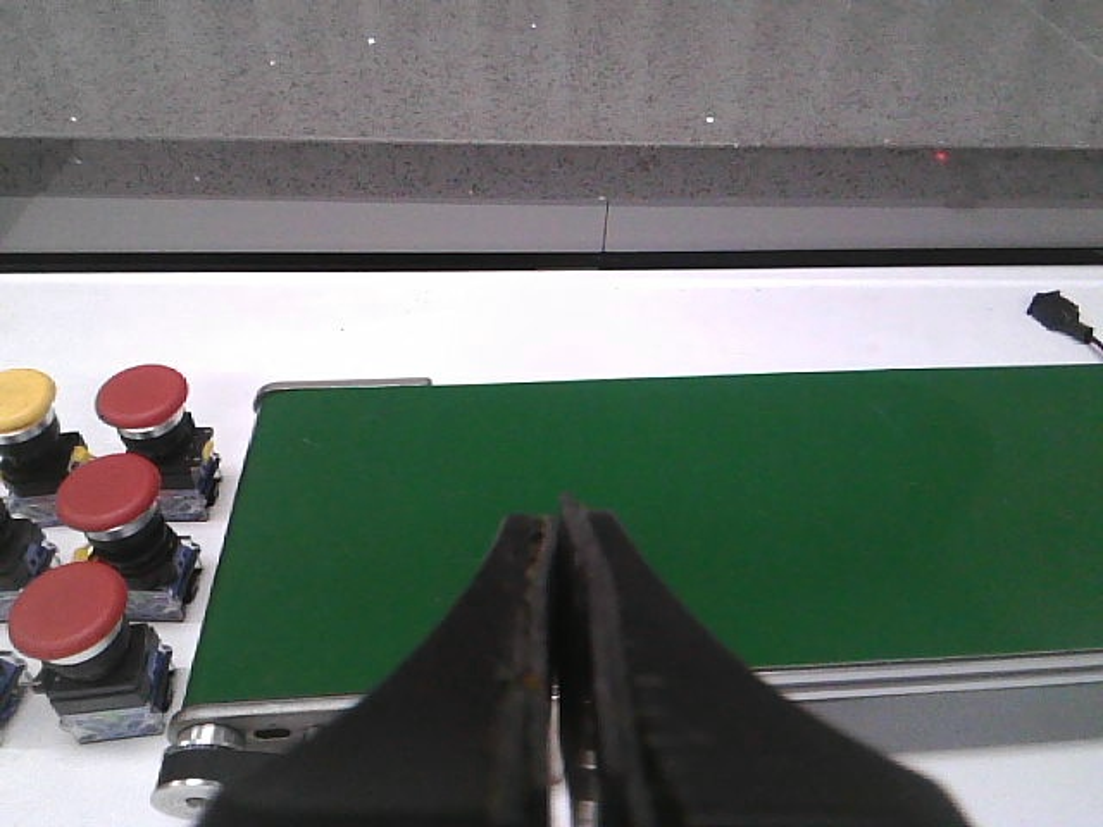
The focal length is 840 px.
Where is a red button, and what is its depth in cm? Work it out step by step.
Position in the image: (140, 397)
Opposite edges: (97, 397), (186, 397)
Span in the image = 186 - 97 = 89 px
Real span ≈ 3.7 cm
Depth = focal length × real span / span in the image = 840 × 3.7 / 89 = 34.9 cm
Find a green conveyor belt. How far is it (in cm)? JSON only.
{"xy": [874, 516], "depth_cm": 34.1}
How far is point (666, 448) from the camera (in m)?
0.37
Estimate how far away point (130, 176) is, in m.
0.52
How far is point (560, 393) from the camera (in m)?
0.39
